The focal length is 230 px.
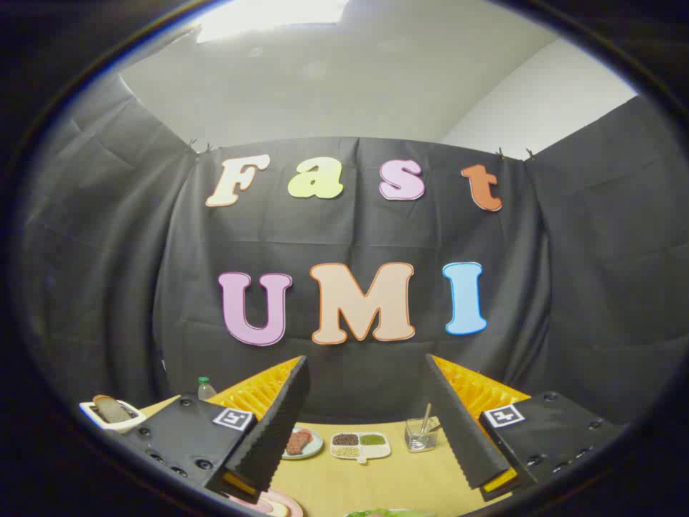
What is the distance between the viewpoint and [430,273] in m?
0.797

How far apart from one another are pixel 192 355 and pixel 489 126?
100.29 inches

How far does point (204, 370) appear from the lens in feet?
2.373

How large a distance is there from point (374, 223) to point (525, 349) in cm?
85.1

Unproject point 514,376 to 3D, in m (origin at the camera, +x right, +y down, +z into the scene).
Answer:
(0.668, 0.544, 0.639)

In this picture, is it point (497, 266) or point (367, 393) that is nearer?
point (367, 393)

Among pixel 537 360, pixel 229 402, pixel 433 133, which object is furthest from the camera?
pixel 433 133

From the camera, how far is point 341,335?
74.4 centimetres

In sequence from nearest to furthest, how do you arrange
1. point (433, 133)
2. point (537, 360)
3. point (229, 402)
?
point (229, 402) → point (537, 360) → point (433, 133)

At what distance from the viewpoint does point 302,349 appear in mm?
744

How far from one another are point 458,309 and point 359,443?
2.010 ft

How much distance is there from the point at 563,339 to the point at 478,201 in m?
0.796

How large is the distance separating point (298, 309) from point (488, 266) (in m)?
0.738

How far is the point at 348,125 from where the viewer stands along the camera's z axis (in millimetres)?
2091

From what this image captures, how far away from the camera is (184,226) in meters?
0.908

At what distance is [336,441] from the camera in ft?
1.530

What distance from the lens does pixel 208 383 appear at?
1.630ft

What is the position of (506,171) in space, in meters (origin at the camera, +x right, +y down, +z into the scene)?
(0.811, -0.530, 0.922)

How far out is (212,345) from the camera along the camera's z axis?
2.492 ft

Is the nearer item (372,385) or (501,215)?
(372,385)

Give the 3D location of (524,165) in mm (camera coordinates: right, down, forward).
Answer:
(978, -623, 930)

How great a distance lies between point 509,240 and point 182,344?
1.474 metres

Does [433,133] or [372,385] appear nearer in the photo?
[372,385]
